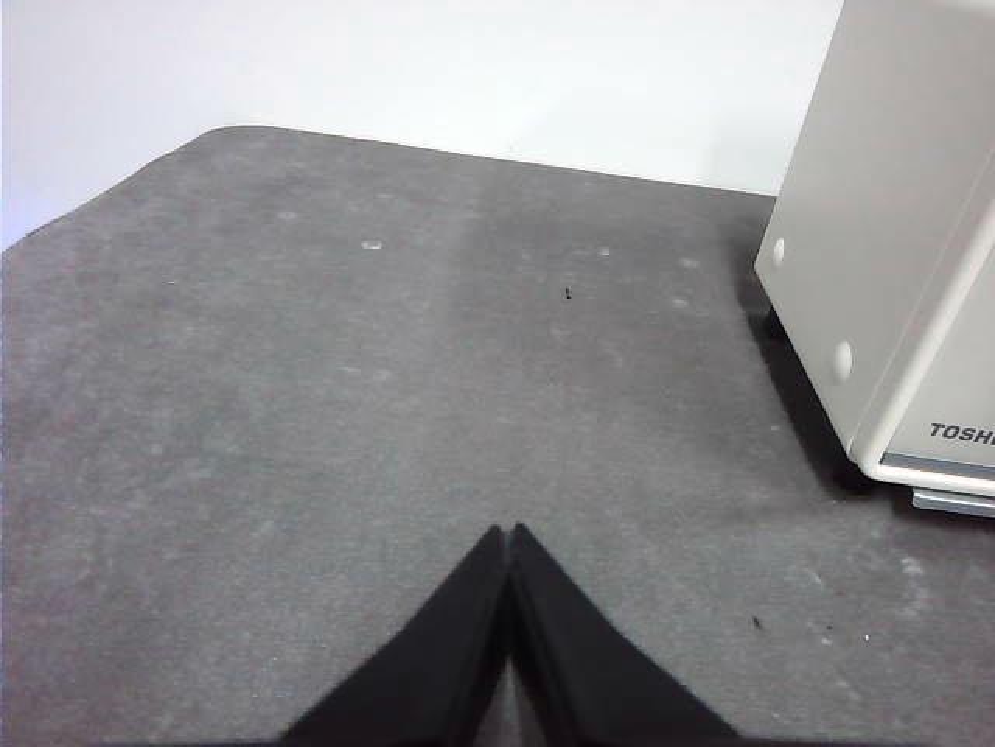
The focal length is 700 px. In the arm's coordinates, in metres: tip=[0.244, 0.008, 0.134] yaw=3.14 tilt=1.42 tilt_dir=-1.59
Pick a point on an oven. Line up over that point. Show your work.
Oven: at (894, 234)
Going straight down, the gripper lands: below the image
Error right in the image ≈ 0.159 m
Error up in the image ≈ 0.193 m
Image right, in the arm's axes = (cos(yaw), sin(yaw)) = (cos(3.14), sin(3.14)) = (-1.000, 0.002)
Image up, in the arm's axes = (-sin(yaw), cos(yaw)) = (-0.002, -1.000)
Move = error right × image right + error up × image up = 0.159 × (-1.000, 0.002) + 0.193 × (-0.002, -1.000) = (-0.159, -0.193) m
Target = tip + move = (0.244, 0.008) + (-0.159, -0.193) = (0.085, -0.185) m
Length of the move = √((-0.159)² + (-0.193)²) = 0.250 m
Lined up already (within 0.02 m)? 0.250 ≥ 0.02, so no
